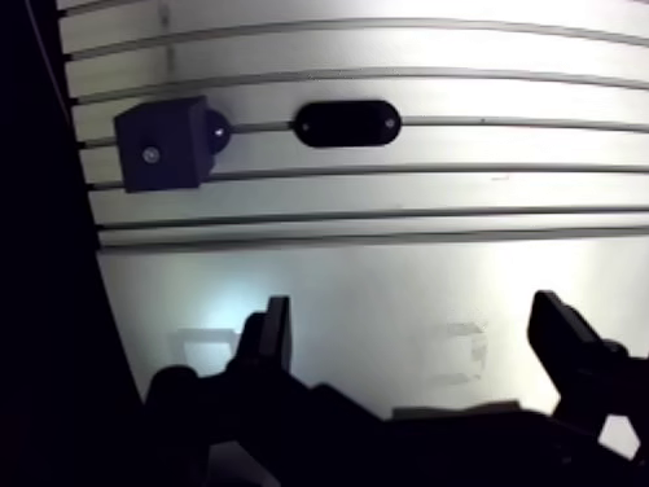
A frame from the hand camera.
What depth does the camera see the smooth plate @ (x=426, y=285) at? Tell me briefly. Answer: It's 551 millimeters away.
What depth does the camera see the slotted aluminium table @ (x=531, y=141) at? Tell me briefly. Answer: It's 488 millimeters away.
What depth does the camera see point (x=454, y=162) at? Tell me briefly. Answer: It's 500 millimeters away.
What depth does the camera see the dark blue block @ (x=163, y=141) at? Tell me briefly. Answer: It's 426 millimeters away.
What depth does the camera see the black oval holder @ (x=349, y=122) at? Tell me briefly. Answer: It's 472 millimeters away.
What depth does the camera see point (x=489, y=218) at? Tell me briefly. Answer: It's 528 millimeters away.
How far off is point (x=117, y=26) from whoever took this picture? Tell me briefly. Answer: It's roughly 442 millimeters from the lens.
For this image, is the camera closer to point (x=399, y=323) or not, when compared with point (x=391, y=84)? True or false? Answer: false
